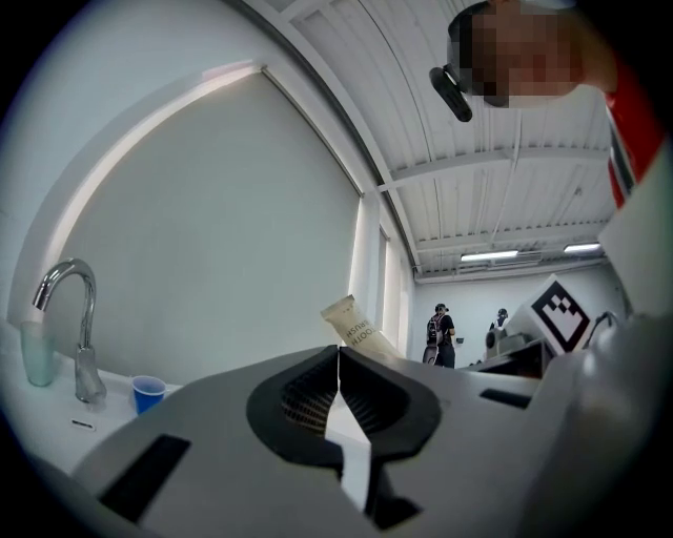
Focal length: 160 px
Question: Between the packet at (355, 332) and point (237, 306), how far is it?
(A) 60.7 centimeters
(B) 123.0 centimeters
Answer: (A)

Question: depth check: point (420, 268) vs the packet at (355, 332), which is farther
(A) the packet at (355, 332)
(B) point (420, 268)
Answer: (B)

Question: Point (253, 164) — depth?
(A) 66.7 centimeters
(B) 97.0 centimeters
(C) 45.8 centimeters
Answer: (A)

